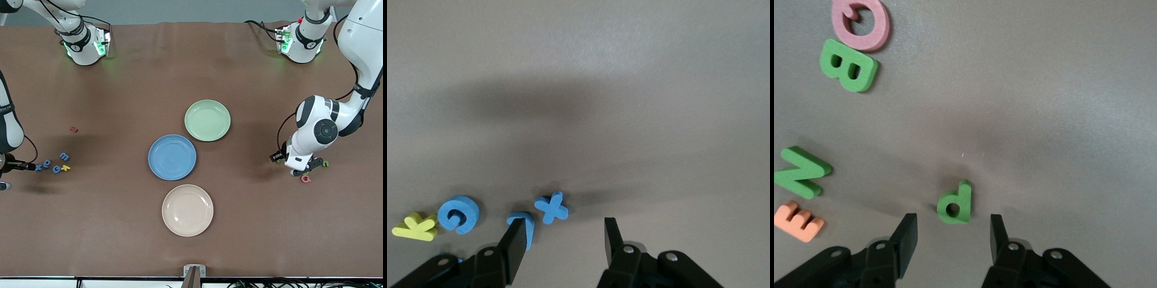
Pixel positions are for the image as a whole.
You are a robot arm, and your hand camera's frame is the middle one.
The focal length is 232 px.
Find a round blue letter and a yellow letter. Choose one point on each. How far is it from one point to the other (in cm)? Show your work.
Round blue letter: pixel (459, 214), depth ≈ 19.7 cm
Yellow letter: pixel (414, 227), depth ≈ 19.4 cm
Difference across the image ≈ 3.9 cm
Depth difference = 19.7 - 19.4 = 0.3 cm
Straight-line distance = sqrt(difference across the image^2 + depth difference^2) = sqrt(3.9^2 + 0.3^2) = 3.9 cm
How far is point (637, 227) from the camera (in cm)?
21.1
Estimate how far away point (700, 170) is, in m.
0.197
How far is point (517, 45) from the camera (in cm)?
16.4
